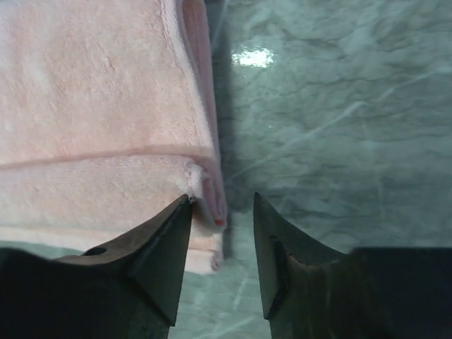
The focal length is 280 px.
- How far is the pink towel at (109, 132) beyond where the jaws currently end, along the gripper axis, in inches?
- 1.6 in
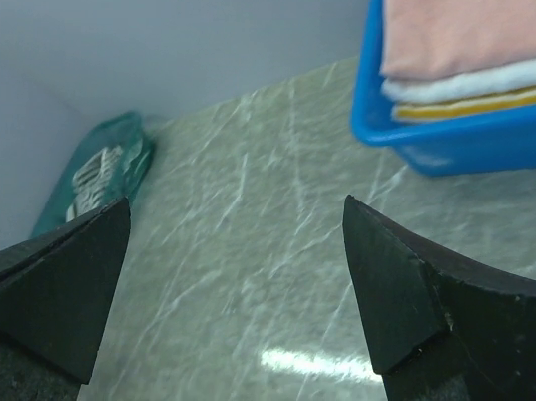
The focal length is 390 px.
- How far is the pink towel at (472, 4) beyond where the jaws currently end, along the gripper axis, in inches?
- 13.7 in
